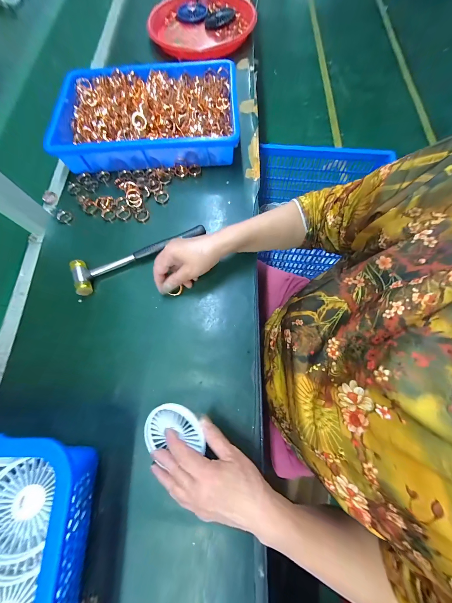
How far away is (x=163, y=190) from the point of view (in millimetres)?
419

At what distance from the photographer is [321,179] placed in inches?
39.82

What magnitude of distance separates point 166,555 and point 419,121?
244.5 centimetres

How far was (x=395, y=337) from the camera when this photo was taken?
16.6 cm

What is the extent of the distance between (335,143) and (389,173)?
171.7 centimetres

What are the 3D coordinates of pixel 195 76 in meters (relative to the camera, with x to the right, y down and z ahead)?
(-0.064, -0.470, 0.442)

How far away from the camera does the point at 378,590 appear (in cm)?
22.2

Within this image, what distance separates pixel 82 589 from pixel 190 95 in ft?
2.677

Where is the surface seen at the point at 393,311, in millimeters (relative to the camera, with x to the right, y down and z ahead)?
(140, 9, 176)

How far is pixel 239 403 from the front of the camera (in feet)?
1.027

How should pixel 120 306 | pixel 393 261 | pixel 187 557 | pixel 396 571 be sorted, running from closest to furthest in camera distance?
pixel 393 261 < pixel 396 571 < pixel 187 557 < pixel 120 306

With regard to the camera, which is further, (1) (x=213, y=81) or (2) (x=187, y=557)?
(1) (x=213, y=81)

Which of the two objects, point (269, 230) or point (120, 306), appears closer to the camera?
point (269, 230)

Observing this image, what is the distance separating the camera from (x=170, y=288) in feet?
1.123

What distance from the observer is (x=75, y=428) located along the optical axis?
0.309m

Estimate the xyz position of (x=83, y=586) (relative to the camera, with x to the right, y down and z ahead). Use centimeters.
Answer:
(-17.5, 35.0, 25.9)

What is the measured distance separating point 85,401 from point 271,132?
1.798m

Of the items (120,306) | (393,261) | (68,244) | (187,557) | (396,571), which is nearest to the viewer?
(393,261)

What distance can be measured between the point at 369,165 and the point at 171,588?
136.2 centimetres

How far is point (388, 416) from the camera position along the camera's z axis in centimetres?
16.7

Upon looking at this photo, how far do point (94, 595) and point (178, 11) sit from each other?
1.191m

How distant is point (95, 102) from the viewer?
425mm
